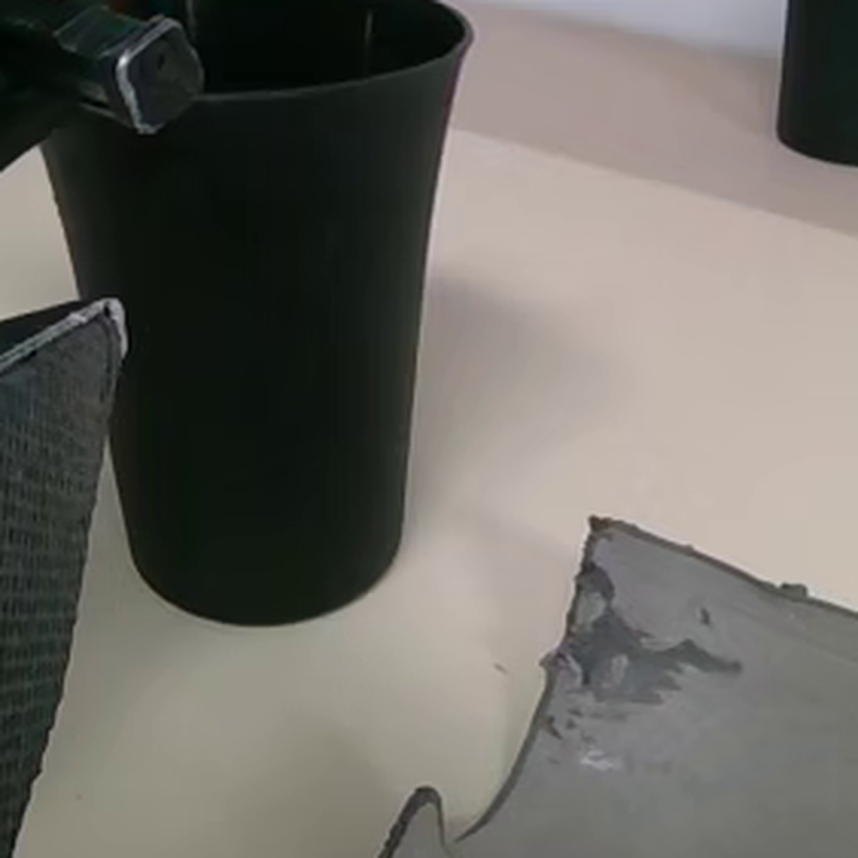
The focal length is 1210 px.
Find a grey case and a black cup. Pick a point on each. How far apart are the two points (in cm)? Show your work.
Grey case: pixel (813, 823), depth ≈ 19.6 cm
Black cup: pixel (251, 320), depth ≈ 20.5 cm
Gap across the image ≈ 12.4 cm
Depth gap = 20.5 − 19.6 = 0.9 cm
Total distance = √(gap across the image² + depth gap²) = √(12.4² + 0.9²) = 12.4 cm
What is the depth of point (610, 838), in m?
0.194
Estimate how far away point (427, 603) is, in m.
0.248
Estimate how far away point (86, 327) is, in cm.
9.3
